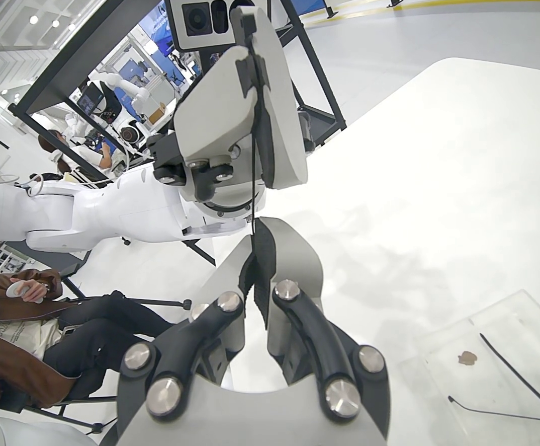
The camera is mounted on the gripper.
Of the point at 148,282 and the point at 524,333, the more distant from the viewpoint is the point at 148,282.
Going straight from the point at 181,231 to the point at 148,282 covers 60.4 in.
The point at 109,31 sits 24.5 in from the camera.
